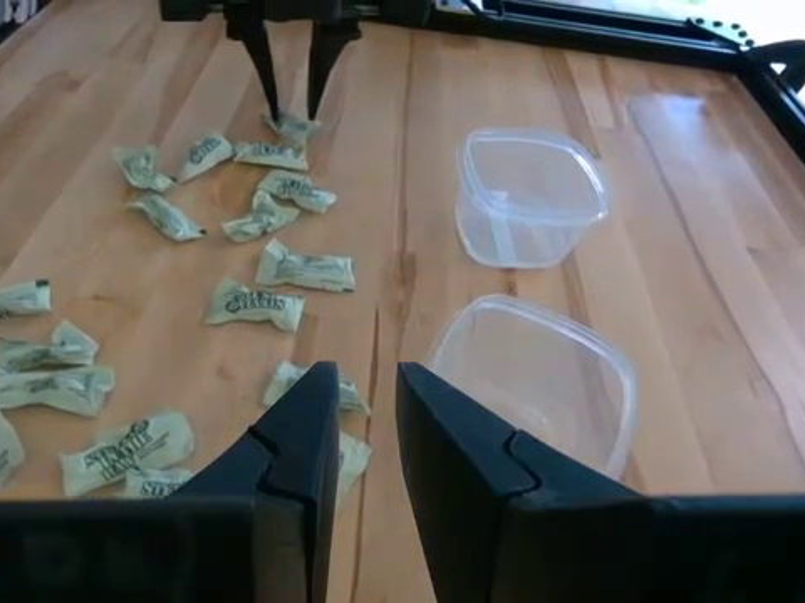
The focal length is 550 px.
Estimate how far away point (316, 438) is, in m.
0.073
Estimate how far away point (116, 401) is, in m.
0.272
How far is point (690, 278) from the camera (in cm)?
36.3
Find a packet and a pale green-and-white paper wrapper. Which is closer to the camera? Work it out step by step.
Packet: pixel (306, 270), depth ≈ 33.1 cm
Pale green-and-white paper wrapper: pixel (150, 444), depth ≈ 25.3 cm
Comparison: 25.3 < 33.1
Closer: pale green-and-white paper wrapper
